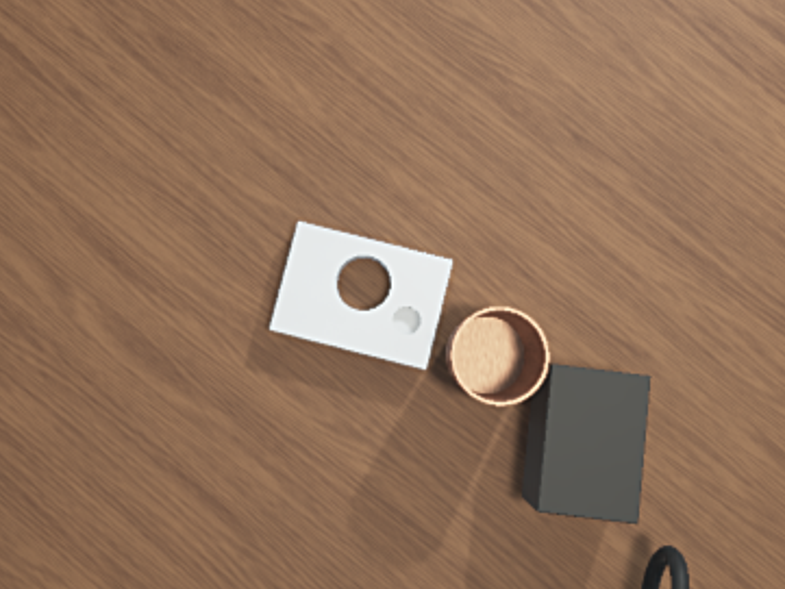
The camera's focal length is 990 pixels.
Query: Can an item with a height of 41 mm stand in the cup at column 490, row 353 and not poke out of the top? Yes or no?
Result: yes
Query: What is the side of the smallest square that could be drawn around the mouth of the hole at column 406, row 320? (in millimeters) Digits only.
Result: 17
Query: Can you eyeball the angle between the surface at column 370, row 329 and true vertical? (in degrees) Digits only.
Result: 90
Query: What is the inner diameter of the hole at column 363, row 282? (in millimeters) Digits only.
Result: 34
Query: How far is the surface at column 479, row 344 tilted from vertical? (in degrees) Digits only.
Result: 90
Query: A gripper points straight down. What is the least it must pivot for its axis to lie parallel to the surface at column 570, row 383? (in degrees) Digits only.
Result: 90
